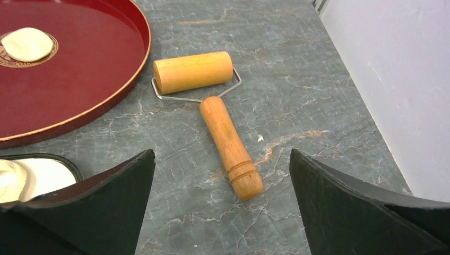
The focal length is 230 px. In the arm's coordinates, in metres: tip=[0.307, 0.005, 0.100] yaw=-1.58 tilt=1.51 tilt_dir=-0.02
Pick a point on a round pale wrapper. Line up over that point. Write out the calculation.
Round pale wrapper: pixel (27, 43)
Where the gripper would land: (204, 200)
Gap right in the image ≈ -0.228 m
Gap up in the image ≈ 0.172 m
Image right, in the arm's axes = (cos(yaw), sin(yaw)) = (cos(-1.58), sin(-1.58)) = (-0.009, -1.000)
Image up, in the arm's axes = (-sin(yaw), cos(yaw)) = (1.000, -0.009)
Move = gap right × image right + gap up × image up = -0.228 × (-0.009, -1.000) + 0.172 × (1.000, -0.009) = (0.174, 0.226) m
New position = tip + move = (0.307, 0.005) + (0.174, 0.226) = (0.481, 0.231) m
Distance to move = √(0.174² + 0.226²) = 0.285 m
Lined up already (within 0.02 m)? 0.285 ≥ 0.02, so no
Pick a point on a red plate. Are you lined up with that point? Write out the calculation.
Red plate: pixel (60, 90)
Where the gripper would land: (204, 200)
Gap right in the image ≈ -0.171 m
Gap up in the image ≈ 0.111 m
Image right, in the arm's axes = (cos(yaw), sin(yaw)) = (cos(-1.58), sin(-1.58)) = (-0.009, -1.000)
Image up, in the arm's axes = (-sin(yaw), cos(yaw)) = (1.000, -0.009)
Move = gap right × image right + gap up × image up = -0.171 × (-0.009, -1.000) + 0.111 × (1.000, -0.009) = (0.113, 0.170) m
New position = tip + move = (0.307, 0.005) + (0.113, 0.170) = (0.420, 0.175) m
Distance to move = √(0.113² + 0.170²) = 0.204 m
Lined up (within 0.02 m)? 0.204 ≥ 0.02, so no
